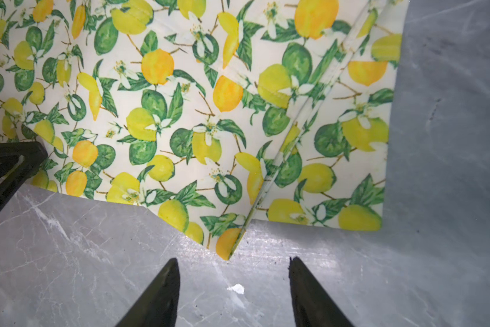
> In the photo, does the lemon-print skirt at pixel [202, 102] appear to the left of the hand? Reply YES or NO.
YES.
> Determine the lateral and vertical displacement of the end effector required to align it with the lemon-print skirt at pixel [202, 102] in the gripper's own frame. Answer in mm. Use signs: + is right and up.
-24, 58
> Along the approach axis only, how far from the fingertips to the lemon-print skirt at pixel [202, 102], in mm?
76
